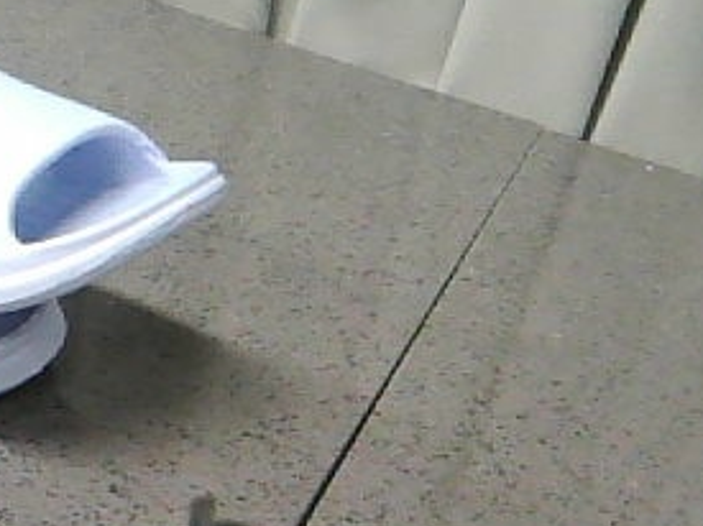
**Question:** Next, the distance between point column 236, row 292 and point column 256, row 134. Measure in cm.
**Answer:** 15.9 centimeters

**Question:** Which one is farther, camera-wise: point column 52, row 1 or point column 443, row 218?
**Answer:** point column 52, row 1

**Question:** Point column 576, row 42 — depth? Measure in cm.
**Answer:** 72.8 centimeters

**Question:** Please report the distance between the lens and point column 236, row 292. Measure in cm.
**Answer:** 51.4 centimeters

**Question:** How far is point column 348, row 8 located from point column 443, row 218? Measure in cm.
**Answer:** 20.0 centimeters

**Question:** Find the depth of point column 256, row 134. Measure in cm.
**Answer:** 65.2 centimeters

**Question:** Can you tell if point column 348, row 8 is closer to the camera than point column 622, row 338? (yes/no)
**Answer:** no

